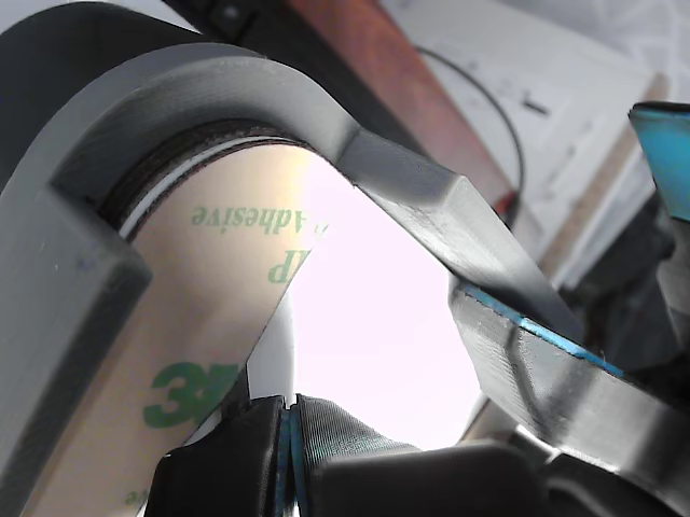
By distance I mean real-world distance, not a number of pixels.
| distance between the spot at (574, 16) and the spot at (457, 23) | 38.1 centimeters. |
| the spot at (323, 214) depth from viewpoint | 11.4 centimeters. |
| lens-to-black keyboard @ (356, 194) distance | Not visible. |
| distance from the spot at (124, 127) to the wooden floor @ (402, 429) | Not found. |
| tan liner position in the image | (183, 323) |
